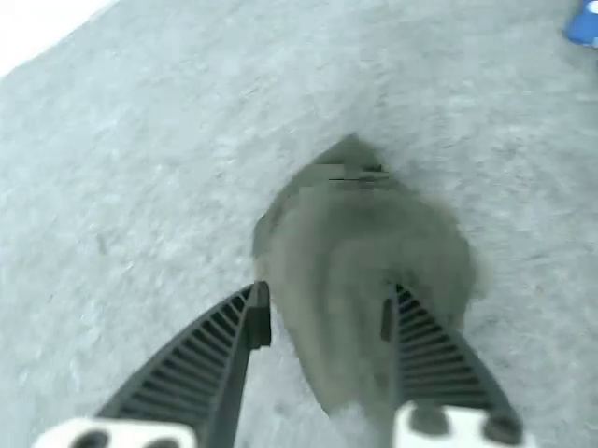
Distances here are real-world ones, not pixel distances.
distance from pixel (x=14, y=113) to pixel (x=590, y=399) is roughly 52.1 cm
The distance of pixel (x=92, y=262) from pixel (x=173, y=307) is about 8.3 cm.
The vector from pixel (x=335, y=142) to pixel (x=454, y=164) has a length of 9.0 cm.
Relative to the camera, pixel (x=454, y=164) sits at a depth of 31.0 cm.
